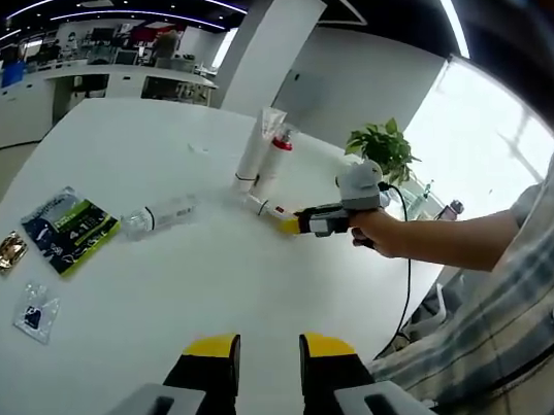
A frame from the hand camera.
Prompt: does the surface at (237, 95) sit further than 5 metres away from the lens
Response: no

Prompt: How much distance lies between the surface at (446, 214) and the surface at (237, 95), point to point?
Response: 2.620 metres

Prompt: The surface at (216, 81) closer than 5 metres to the lens?
Response: yes

